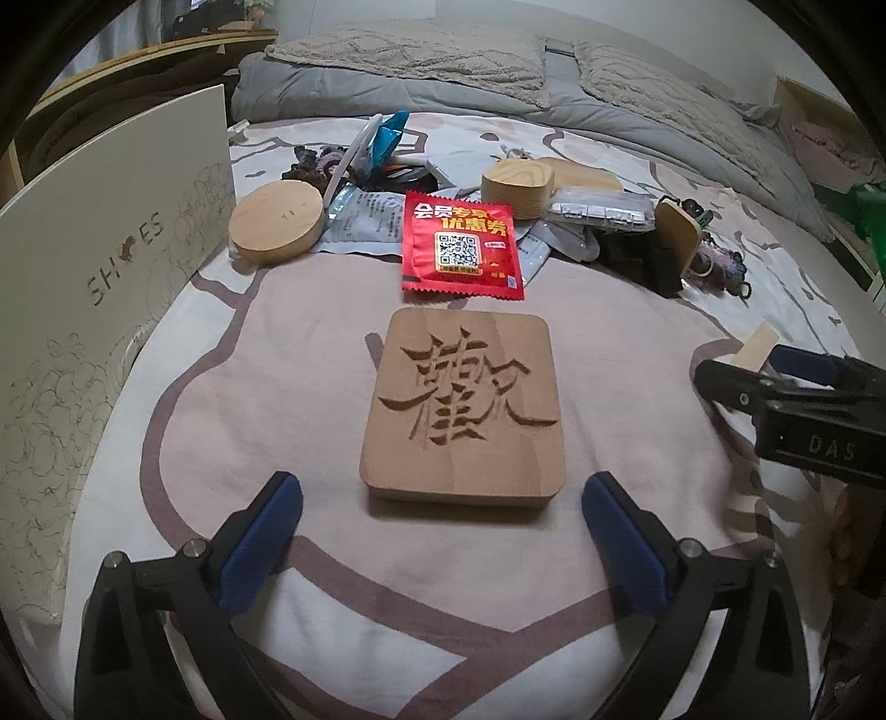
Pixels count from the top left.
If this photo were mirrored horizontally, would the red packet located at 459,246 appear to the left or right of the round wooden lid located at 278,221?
Left.
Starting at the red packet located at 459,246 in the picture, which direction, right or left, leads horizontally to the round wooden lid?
Left.
